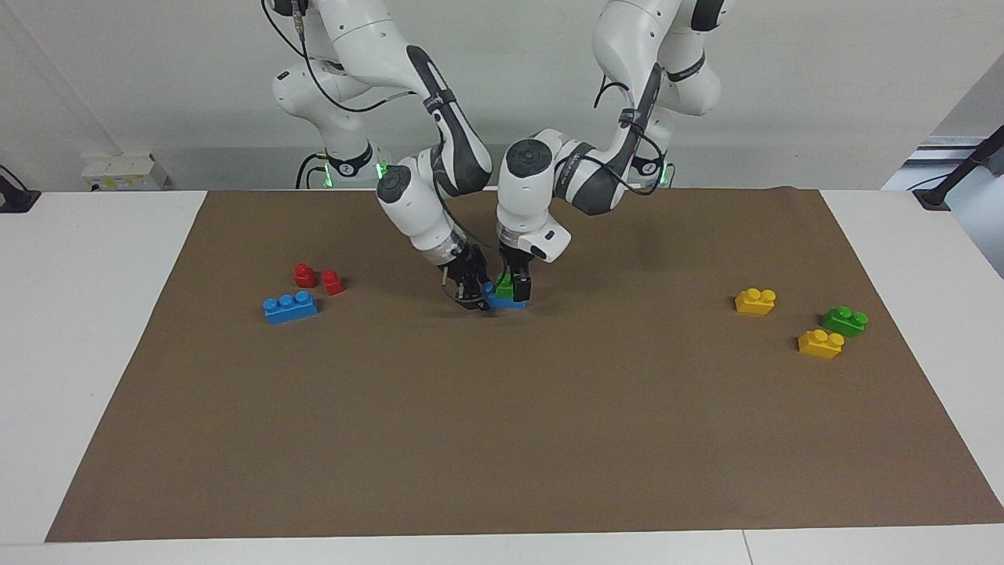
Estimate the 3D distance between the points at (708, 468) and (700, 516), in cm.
8.5
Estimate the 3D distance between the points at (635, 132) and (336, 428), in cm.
72.7
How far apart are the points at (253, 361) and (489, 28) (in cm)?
122.2
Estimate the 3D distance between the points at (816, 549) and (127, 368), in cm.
127.4
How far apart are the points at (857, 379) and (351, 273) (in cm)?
107.2
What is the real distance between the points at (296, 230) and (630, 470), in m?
0.90
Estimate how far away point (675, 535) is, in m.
0.78
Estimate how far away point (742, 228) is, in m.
1.18
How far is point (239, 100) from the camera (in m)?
1.70
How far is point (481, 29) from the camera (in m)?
1.54
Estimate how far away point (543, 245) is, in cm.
80.9
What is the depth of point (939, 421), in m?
0.91
